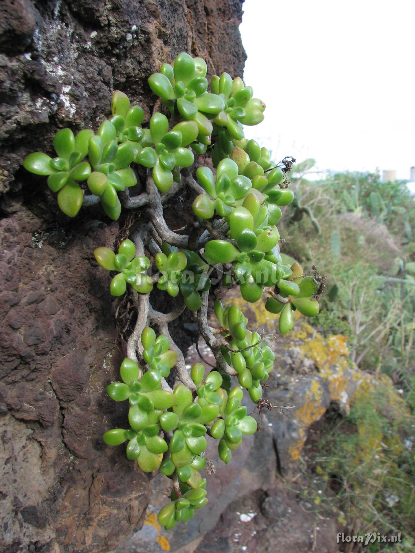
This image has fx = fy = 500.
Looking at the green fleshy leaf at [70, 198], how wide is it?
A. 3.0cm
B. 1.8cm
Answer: B. 1.8cm
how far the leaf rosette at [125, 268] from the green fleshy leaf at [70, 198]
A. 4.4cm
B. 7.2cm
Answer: B. 7.2cm
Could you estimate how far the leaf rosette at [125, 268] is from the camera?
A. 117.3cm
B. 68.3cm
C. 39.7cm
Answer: C. 39.7cm
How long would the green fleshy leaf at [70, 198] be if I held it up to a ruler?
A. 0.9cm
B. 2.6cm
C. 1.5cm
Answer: B. 2.6cm
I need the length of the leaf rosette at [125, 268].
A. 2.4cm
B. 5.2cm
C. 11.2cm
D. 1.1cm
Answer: B. 5.2cm
